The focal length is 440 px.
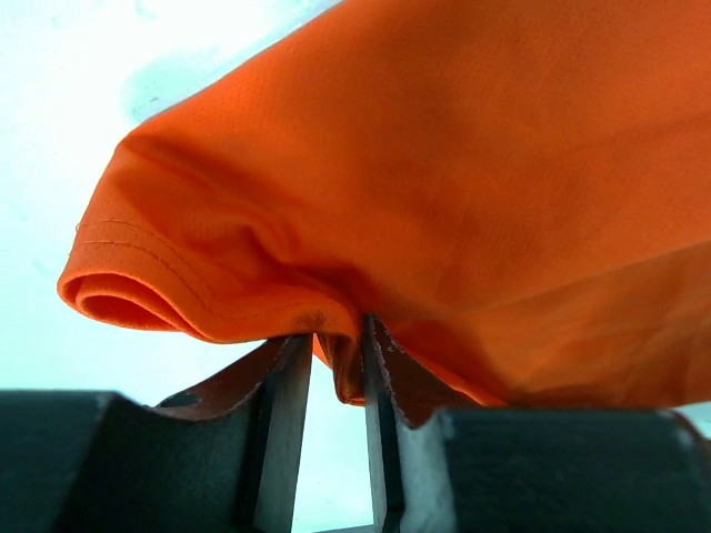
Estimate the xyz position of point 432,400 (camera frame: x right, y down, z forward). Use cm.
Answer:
(1.4, 2.4, 7.9)

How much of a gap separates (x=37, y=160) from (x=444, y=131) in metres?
0.13

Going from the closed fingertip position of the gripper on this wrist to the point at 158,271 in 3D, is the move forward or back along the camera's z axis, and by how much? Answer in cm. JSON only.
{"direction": "back", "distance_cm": 3.4}

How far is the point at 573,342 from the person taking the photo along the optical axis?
0.18 metres

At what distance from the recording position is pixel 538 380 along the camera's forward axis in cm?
19.7

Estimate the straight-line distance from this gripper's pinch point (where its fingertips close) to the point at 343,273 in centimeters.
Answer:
1.6

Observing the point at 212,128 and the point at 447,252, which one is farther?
the point at 447,252

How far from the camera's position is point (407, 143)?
4.97 inches

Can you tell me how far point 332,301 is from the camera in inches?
5.59

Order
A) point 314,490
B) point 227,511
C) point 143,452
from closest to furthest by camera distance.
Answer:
point 143,452
point 227,511
point 314,490

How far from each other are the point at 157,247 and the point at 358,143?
0.06m

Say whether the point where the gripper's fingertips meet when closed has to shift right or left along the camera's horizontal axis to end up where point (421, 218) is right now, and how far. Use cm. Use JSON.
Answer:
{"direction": "right", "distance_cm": 2.8}

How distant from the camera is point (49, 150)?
136mm

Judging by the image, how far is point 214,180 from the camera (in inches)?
5.09

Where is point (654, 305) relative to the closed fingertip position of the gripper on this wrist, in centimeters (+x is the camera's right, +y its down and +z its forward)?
(12.2, -0.4, 1.7)

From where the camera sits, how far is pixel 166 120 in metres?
0.12

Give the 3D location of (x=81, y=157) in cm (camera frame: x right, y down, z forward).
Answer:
(-8.7, -3.6, 13.7)

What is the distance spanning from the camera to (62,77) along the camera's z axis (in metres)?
0.12

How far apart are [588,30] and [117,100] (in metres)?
0.13

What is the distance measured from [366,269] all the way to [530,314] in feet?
0.23

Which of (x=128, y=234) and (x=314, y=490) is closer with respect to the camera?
(x=128, y=234)

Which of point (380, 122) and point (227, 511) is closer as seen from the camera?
point (227, 511)

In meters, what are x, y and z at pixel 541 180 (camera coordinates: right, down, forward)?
(0.056, -0.027, 0.130)

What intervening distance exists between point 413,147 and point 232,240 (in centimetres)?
6.1

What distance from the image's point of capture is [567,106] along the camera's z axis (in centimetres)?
11.6

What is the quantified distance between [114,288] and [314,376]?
0.12 metres

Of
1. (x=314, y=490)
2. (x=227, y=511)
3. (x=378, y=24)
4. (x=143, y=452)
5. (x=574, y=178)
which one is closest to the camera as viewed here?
(x=143, y=452)
